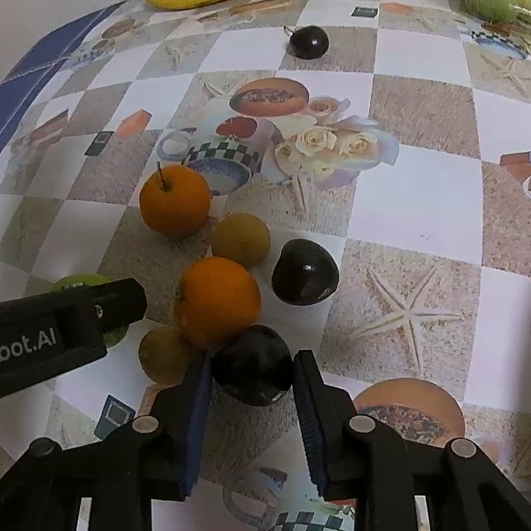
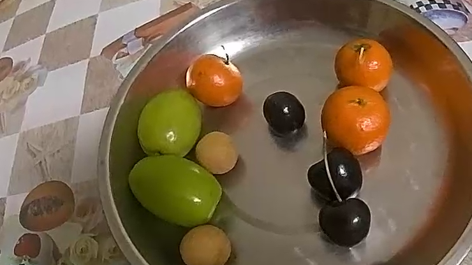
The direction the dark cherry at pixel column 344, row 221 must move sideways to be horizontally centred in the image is left.
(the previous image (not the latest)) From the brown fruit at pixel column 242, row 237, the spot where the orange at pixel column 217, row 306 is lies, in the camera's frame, 0.9cm to the left, 2.7cm down and 2.5cm back.
